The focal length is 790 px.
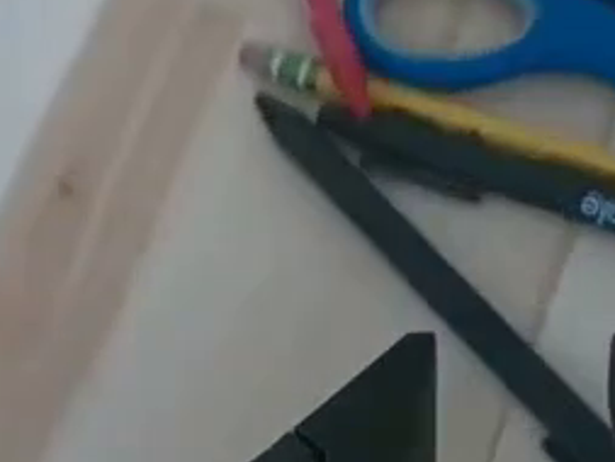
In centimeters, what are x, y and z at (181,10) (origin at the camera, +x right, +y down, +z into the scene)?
(-3.1, -5.6, 20.8)

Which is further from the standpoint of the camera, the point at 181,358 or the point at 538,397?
the point at 181,358

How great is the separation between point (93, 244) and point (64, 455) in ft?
0.160

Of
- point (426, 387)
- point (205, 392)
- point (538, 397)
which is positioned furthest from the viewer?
point (205, 392)

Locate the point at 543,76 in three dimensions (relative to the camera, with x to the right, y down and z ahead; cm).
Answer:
(5.6, -3.7, 18.2)

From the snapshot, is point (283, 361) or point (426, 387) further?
point (283, 361)

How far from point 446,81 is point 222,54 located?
2.25 inches

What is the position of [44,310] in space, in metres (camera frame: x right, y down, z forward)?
(-0.060, 0.019, 0.199)

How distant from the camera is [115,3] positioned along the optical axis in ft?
0.699

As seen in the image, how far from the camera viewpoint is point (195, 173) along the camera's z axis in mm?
197

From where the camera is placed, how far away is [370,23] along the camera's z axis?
190mm

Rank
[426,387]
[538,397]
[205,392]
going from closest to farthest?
1. [426,387]
2. [538,397]
3. [205,392]

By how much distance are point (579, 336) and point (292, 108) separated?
8.5cm

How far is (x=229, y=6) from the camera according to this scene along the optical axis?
20.5cm

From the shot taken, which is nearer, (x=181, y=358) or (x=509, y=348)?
(x=509, y=348)

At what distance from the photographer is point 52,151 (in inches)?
8.19

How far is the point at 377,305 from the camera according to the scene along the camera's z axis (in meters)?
0.180

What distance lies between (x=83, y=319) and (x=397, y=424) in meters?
0.134

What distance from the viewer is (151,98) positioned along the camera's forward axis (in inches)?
8.06

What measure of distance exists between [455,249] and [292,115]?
0.050 m

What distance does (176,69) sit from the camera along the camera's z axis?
0.672 feet

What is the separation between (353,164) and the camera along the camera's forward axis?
18.5 centimetres

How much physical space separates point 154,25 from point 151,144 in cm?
3.2
